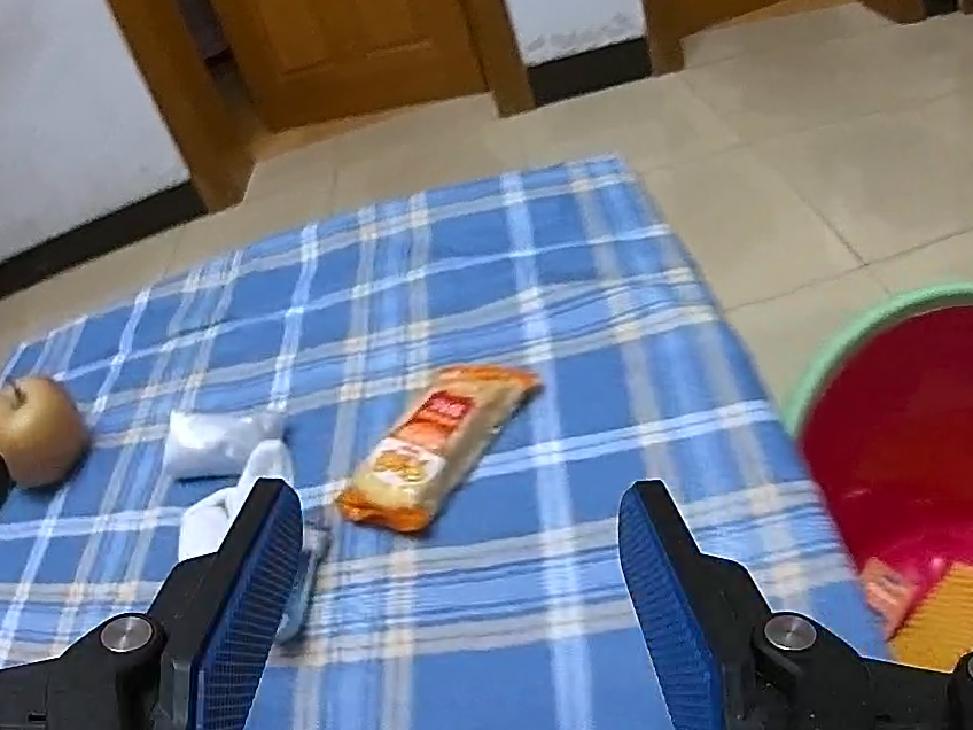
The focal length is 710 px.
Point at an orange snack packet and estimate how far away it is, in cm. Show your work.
Pixel: (434, 445)
Edge pixels: (404, 417), (469, 470)
Apparent size = sqrt((469 - 404)**2 + (470 - 417)**2) = 84 px
True size ~ 3.8 cm
Distance = focal length * true size / apparent size = 710 * 3.8 / 84 = 32.1 cm
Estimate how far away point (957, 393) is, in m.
0.344
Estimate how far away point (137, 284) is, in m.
1.795
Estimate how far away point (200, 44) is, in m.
2.359
